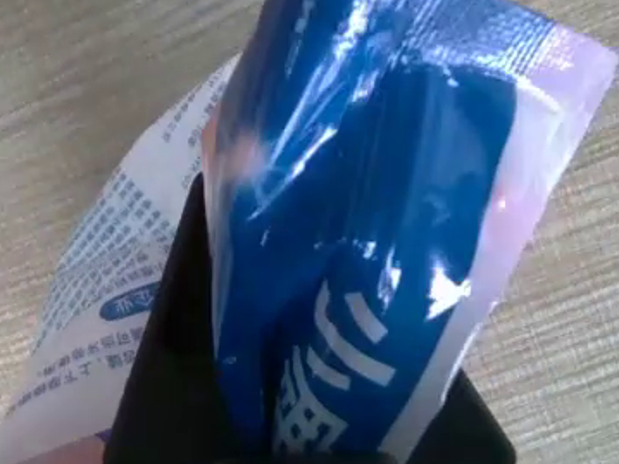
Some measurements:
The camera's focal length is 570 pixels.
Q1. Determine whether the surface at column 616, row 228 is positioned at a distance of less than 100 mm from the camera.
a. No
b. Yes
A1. a

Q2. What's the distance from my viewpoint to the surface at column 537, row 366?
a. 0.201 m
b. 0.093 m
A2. a

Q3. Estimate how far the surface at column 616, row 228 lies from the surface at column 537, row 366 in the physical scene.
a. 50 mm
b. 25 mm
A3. a

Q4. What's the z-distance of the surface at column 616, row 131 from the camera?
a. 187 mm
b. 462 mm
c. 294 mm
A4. a

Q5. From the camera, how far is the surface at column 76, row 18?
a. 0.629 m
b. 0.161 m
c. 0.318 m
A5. b

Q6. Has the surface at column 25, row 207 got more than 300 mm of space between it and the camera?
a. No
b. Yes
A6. a

